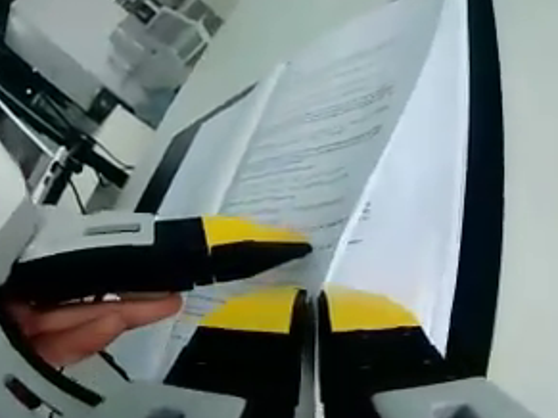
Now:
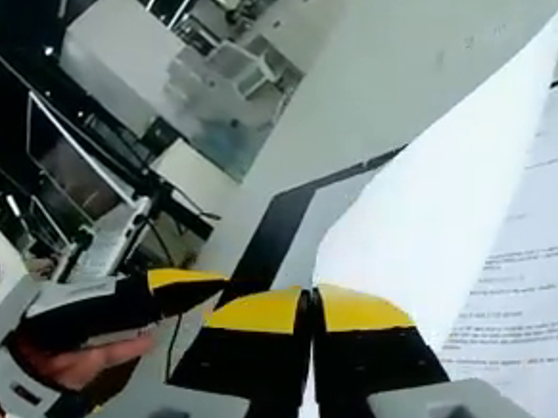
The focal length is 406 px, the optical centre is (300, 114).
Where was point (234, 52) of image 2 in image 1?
[174, 18]
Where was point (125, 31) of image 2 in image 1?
[68, 4]
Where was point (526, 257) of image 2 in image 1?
[326, 155]
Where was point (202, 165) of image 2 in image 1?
[142, 131]
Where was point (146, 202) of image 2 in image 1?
[63, 151]
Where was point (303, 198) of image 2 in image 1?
[192, 133]
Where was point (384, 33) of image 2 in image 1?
out of view
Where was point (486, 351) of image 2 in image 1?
hidden
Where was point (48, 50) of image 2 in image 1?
out of view
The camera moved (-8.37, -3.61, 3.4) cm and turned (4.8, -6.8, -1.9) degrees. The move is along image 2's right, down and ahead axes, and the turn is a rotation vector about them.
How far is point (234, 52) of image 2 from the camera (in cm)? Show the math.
In image 1: (174, 18)
Lens distortion: too large to triangulate
Depth: about 332.5 cm
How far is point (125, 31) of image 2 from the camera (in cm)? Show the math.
In image 1: (68, 4)
Lens distortion: too large to triangulate
Depth: about 444.8 cm
